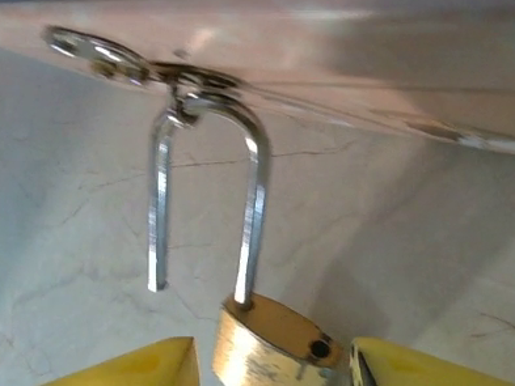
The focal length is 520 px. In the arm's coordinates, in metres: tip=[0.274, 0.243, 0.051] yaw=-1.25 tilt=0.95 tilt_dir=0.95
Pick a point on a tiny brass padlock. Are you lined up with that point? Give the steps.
Tiny brass padlock: at (269, 359)
Going straight down, the gripper lands at: (382, 348)
Error right in the picture: about -0.016 m
Error up in the picture: about -0.002 m
Picture right, in the arm's axes = (cos(yaw), sin(yaw)) = (cos(-1.25), sin(-1.25)) = (0.315, -0.949)
Picture up, in the arm's axes = (-sin(yaw), cos(yaw)) = (0.949, 0.315)
Move = error right * picture right + error up * picture up = -0.016 * (0.315, -0.949) + (-0.002) * (0.949, 0.315) = (-0.007, 0.015) m
Goal = tip + move = (0.274, 0.243) + (-0.007, 0.015) = (0.267, 0.258) m
Distance to move = sqrt((-0.007)^2 + 0.015^2) = 0.017 m
Lined up (within 0.02 m)? 0.017 < 0.02, so yes
